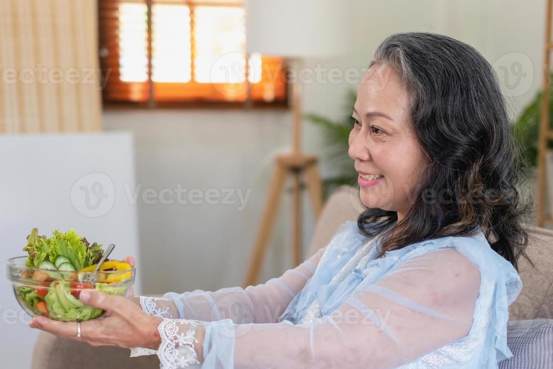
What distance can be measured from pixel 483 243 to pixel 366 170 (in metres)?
0.23

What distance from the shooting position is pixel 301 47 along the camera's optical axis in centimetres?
314

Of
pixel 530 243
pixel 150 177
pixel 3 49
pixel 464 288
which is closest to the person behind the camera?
pixel 464 288

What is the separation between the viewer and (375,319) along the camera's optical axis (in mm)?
1136

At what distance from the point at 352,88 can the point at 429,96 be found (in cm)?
269

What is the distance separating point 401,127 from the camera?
131 cm

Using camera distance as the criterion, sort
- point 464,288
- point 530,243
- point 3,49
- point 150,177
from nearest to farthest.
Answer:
point 464,288 < point 530,243 < point 3,49 < point 150,177

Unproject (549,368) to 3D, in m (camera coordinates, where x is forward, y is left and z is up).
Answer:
(1.33, -0.47, -0.31)

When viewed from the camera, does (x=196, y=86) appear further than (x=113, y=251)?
Yes

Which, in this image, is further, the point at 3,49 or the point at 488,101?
the point at 3,49

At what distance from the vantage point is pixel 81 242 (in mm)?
1326

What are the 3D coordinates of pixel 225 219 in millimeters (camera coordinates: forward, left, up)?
(3805, 248, -172)

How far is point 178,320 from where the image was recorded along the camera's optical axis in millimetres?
1150

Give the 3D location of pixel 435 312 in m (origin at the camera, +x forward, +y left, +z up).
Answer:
(1.18, -0.24, -0.19)

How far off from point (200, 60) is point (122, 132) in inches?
30.3

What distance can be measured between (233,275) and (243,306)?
7.57ft

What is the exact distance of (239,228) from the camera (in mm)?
3843

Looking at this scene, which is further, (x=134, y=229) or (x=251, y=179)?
(x=251, y=179)

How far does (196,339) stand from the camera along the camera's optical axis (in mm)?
1125

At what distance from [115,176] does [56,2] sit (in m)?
0.70

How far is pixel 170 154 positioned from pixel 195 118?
0.68ft

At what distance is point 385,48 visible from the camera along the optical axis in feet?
4.52

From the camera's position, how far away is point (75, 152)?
293 cm
